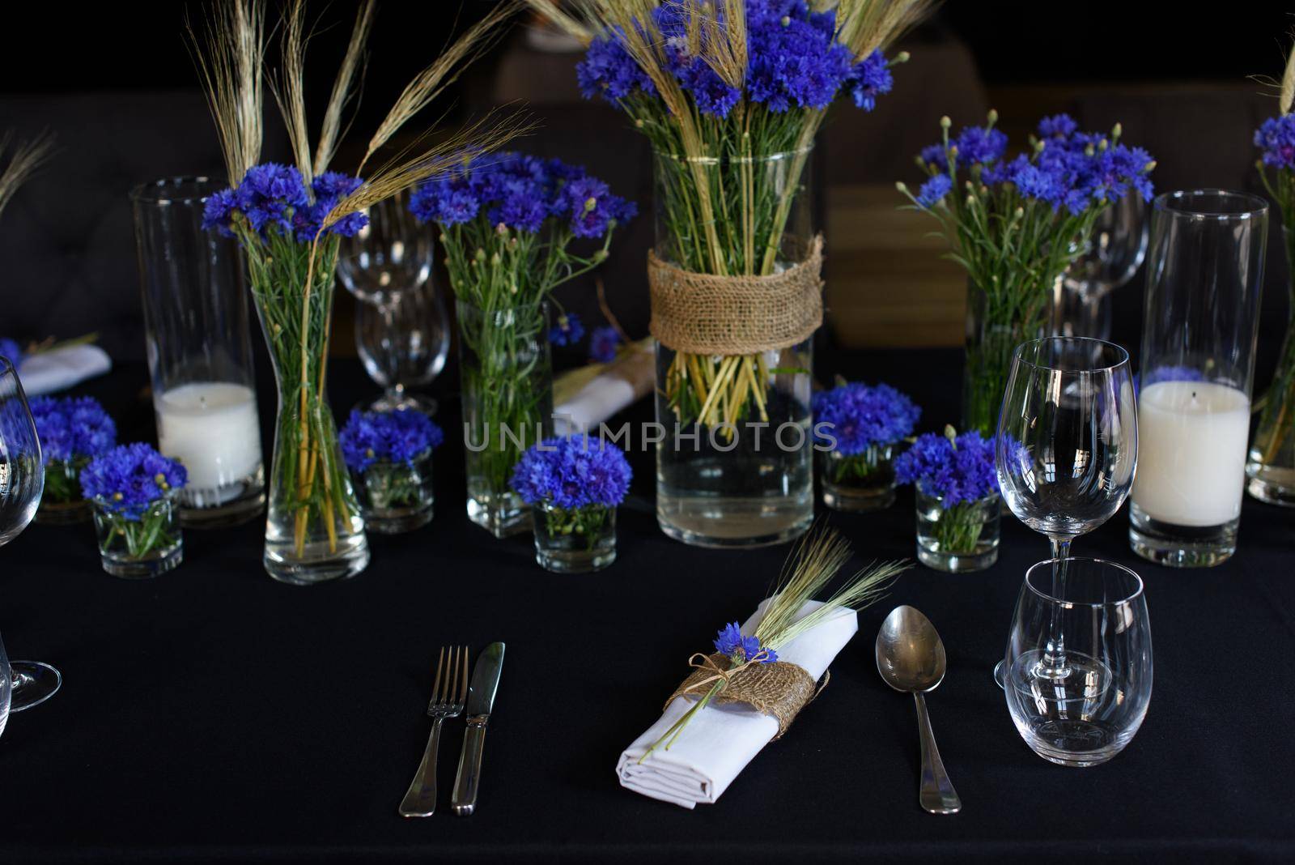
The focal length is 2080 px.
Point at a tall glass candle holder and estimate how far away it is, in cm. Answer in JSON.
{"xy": [1197, 373], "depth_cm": 140.7}
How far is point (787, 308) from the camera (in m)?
1.404
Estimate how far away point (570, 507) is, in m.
1.372
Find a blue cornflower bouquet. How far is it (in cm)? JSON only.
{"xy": [513, 285], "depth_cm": 141.7}
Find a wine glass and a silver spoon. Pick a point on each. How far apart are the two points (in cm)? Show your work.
Wine glass: pixel (1065, 443), depth ≈ 121.8 cm
Silver spoon: pixel (916, 679), depth ≈ 124.5 cm
Gap across the image ≈ 16.4 cm
Depth gap = 124.5 − 121.8 = 2.7 cm
Total distance = √(gap across the image² + depth gap²) = √(16.4² + 2.7²) = 16.6 cm
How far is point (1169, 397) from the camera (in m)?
1.403
